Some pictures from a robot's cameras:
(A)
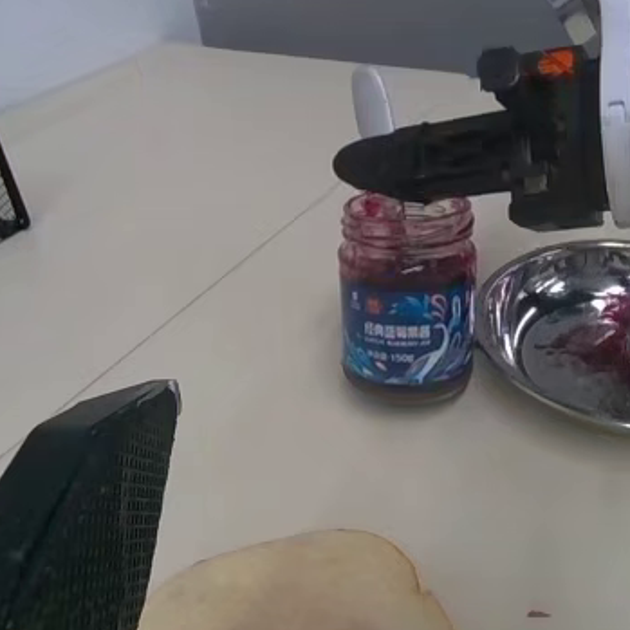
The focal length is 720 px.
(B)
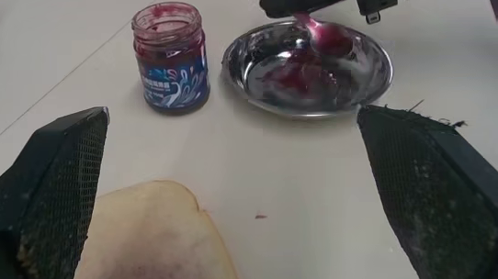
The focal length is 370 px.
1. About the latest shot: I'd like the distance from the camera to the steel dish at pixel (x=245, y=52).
34.1 centimetres
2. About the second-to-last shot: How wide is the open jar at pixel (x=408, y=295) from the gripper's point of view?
5.4 centimetres
